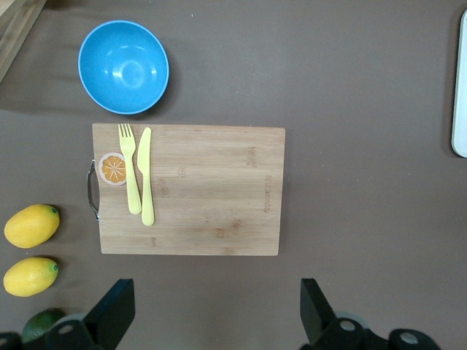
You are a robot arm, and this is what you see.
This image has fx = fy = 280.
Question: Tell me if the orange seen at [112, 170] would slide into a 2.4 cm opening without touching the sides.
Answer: Nope

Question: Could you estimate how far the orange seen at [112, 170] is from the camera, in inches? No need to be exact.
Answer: I'd estimate 19 in.

